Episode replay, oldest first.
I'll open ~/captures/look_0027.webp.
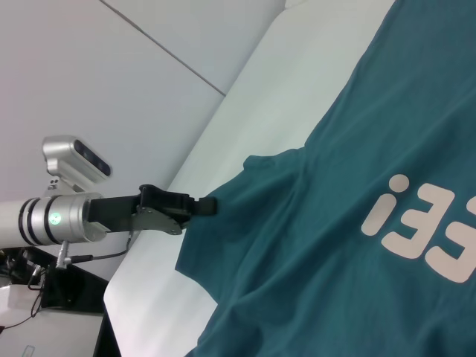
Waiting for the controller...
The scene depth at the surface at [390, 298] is 29.3 cm.
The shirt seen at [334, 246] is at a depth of 35.2 cm.
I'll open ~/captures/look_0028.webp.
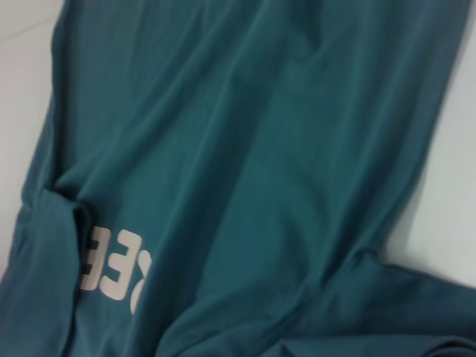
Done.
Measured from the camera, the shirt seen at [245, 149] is 31.4 cm away.
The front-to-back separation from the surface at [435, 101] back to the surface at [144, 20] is 21.3 cm.
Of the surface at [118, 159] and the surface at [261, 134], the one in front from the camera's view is the surface at [261, 134].
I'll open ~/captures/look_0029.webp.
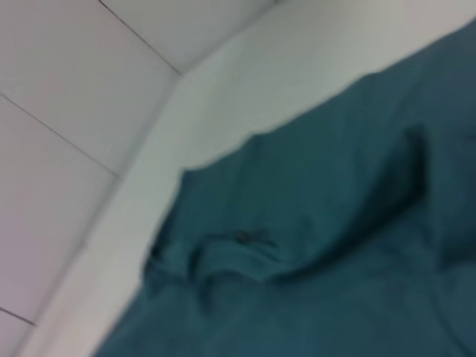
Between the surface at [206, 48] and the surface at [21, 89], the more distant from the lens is the surface at [206, 48].
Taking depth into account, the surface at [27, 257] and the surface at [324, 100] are 69.0 cm apart.
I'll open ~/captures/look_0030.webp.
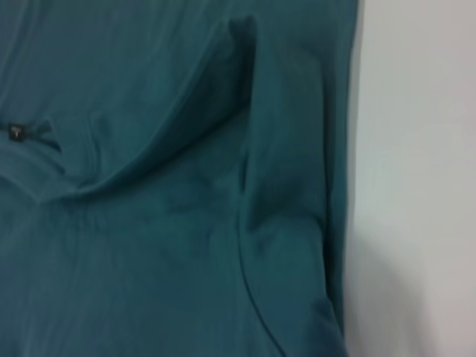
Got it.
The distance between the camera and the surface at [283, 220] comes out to 26.2 cm.
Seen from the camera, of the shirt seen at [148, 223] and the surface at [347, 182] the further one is the shirt seen at [148, 223].
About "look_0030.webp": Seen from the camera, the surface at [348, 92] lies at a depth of 28.5 cm.
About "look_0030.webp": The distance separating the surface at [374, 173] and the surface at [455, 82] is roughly 7.0 cm.
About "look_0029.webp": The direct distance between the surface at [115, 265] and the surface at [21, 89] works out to 48.0 cm.
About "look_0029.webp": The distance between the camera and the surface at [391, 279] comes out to 34.1 cm.
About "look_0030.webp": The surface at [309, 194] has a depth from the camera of 26.5 cm.
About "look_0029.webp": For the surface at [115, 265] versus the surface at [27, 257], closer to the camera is the surface at [115, 265].
